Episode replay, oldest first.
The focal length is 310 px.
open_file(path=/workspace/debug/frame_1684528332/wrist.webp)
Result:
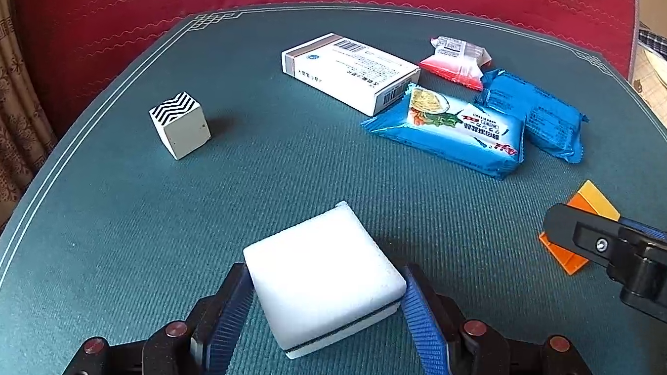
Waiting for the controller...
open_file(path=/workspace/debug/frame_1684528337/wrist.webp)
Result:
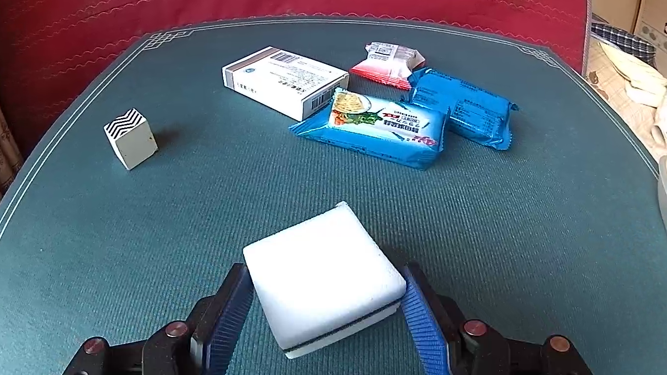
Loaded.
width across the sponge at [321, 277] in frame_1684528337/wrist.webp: 4.9cm
